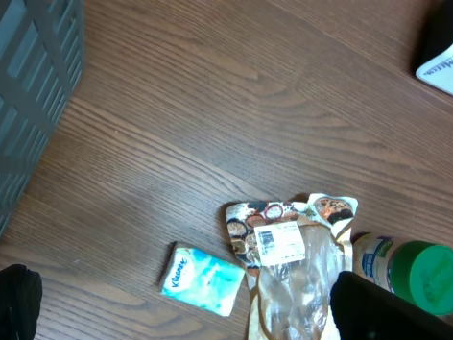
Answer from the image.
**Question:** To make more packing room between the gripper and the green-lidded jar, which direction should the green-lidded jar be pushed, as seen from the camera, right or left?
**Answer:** right

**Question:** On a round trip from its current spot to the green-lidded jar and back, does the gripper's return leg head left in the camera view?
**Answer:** yes

